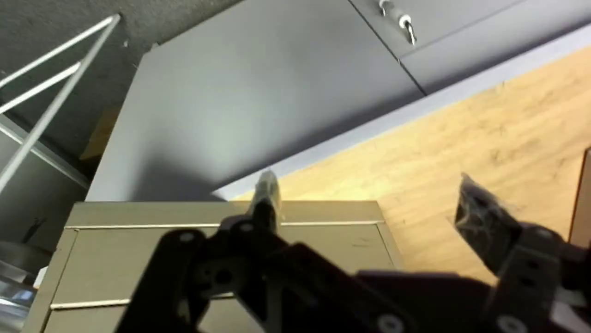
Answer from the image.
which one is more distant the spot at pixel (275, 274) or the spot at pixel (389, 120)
the spot at pixel (389, 120)
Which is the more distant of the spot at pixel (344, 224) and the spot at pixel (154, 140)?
the spot at pixel (154, 140)
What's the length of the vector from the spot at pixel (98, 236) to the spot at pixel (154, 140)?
approximately 33.5cm
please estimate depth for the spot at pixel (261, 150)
approximately 51.8cm
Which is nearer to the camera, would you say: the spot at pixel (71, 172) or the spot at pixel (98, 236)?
the spot at pixel (98, 236)
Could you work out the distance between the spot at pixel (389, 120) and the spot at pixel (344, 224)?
approximately 14.4cm
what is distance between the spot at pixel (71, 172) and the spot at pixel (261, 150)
approximately 125.4cm
